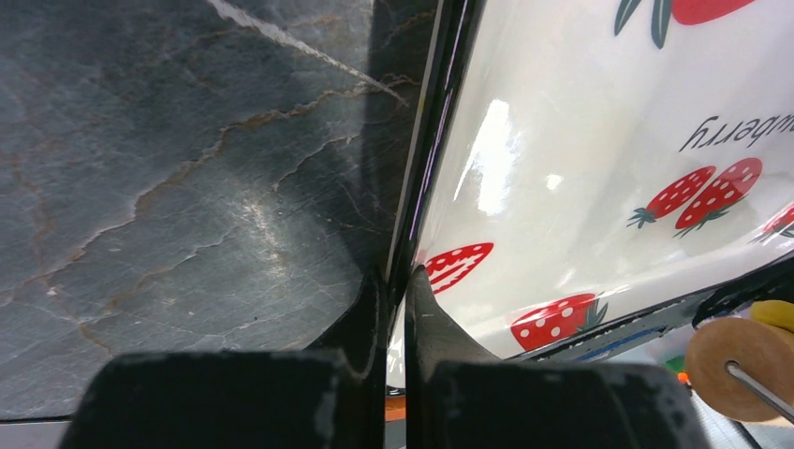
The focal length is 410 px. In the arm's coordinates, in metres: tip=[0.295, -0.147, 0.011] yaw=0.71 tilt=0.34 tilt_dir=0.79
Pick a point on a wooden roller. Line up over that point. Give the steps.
Wooden roller: at (742, 340)
Spot straight below the gripper: (394, 266)
Error right in the image ~ 0.127 m
Error up in the image ~ -0.029 m
Image right, in the arm's axes = (cos(yaw), sin(yaw)) = (cos(0.71), sin(0.71)) = (0.758, 0.652)
Image up, in the arm's axes = (-sin(yaw), cos(yaw)) = (-0.652, 0.758)
Move = error right * image right + error up * image up = 0.127 * (0.758, 0.652) + (-0.029) * (-0.652, 0.758) = (0.115, 0.061) m
New position = tip + move = (0.295, -0.147) + (0.115, 0.061) = (0.410, -0.086) m
Length of the move = sqrt(0.115**2 + 0.061**2) = 0.130 m
Lined up already (within 0.02 m)? 0.130 >= 0.02, so no
